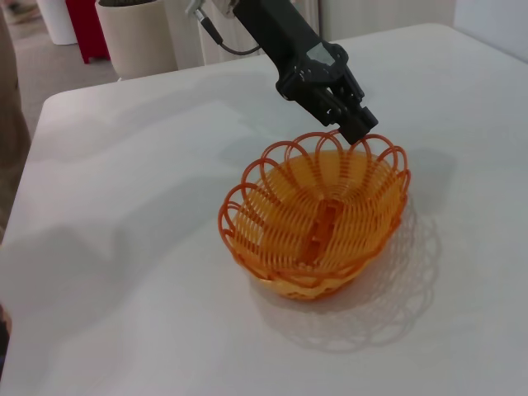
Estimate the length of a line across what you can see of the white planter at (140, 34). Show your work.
Real size ≈ 22.8 cm
Opposite edges: (107, 42), (168, 28)
Size in pixels = sqrt((168 - 107)^2 + (42 - 28)^2) = 63 px
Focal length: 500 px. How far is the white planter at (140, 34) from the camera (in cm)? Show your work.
Depth = focal length * real size / size in pixels = 500 * 22.8 / 63 = 181.0 cm
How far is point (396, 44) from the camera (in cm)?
75.4
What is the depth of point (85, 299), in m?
0.386
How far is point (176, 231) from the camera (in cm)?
44.2
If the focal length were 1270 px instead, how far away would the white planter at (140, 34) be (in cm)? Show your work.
Depth = focal length * real size / size in pixels = 1270 * 22.8 / 63 = 459.6 cm
